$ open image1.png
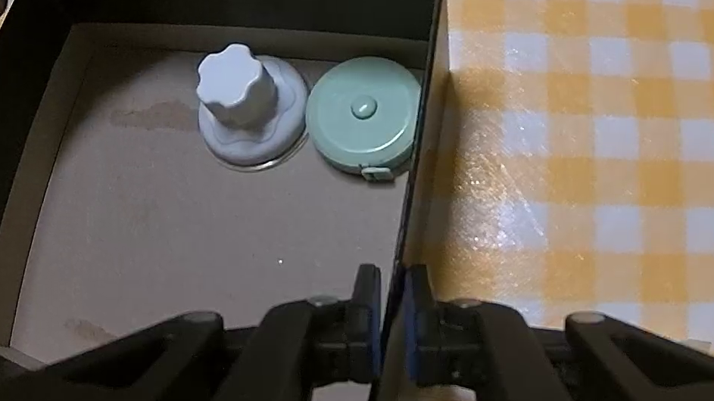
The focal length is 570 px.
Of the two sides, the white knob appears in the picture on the left.
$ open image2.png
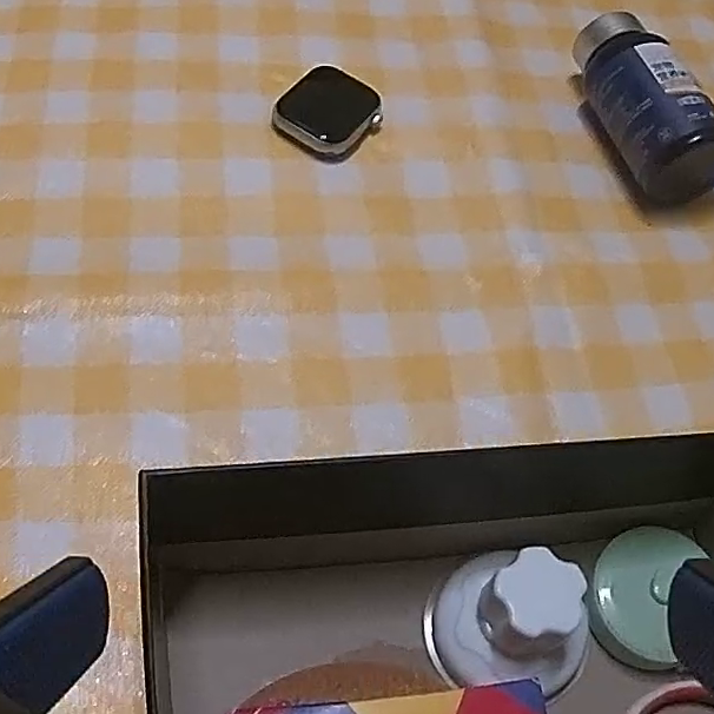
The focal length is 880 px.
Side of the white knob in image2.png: right.
